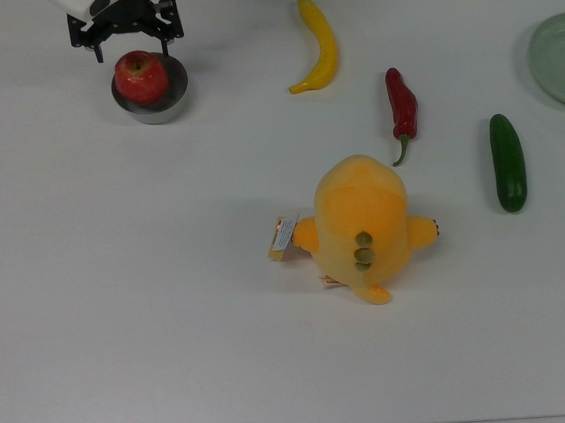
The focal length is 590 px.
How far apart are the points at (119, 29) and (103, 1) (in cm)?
12.5
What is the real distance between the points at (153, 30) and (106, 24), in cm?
6.1
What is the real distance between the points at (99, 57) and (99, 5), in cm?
18.1
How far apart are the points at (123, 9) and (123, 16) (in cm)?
1.2
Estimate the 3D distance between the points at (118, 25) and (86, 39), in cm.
6.2
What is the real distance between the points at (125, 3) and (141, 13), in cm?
3.4
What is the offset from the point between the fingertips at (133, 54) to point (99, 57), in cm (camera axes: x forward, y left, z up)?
-2.8, 3.9, -1.1
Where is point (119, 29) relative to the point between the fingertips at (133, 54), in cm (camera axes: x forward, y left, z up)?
-7.0, -0.6, 1.9
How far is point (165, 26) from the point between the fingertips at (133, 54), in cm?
7.3
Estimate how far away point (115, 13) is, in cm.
75.2
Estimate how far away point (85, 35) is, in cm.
82.5
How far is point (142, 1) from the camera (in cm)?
75.8
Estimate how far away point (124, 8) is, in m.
0.75
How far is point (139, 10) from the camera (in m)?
0.77
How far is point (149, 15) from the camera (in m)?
0.81
